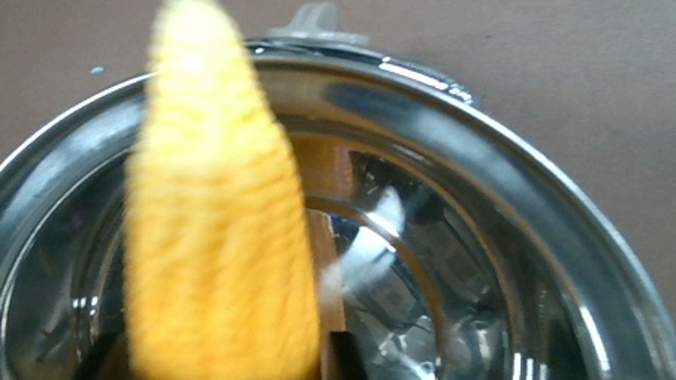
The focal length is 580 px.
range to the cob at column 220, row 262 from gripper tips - 29 millimeters
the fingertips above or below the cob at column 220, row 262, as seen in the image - below
